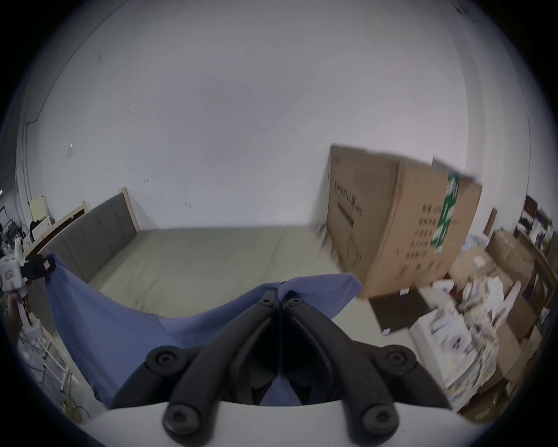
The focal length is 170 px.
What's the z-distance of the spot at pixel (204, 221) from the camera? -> The depth is 1.072 metres.
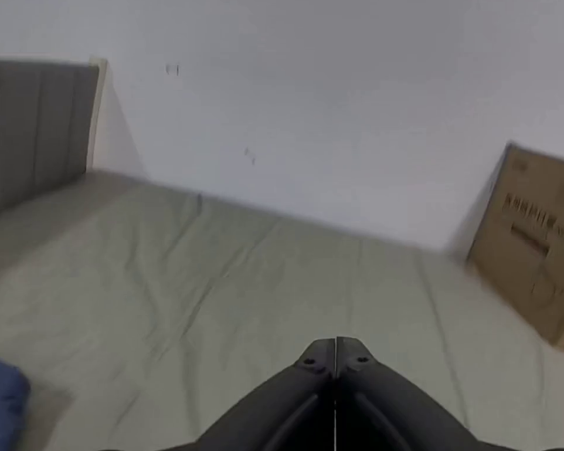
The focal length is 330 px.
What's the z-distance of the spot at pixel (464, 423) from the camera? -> The depth is 0.418 metres.
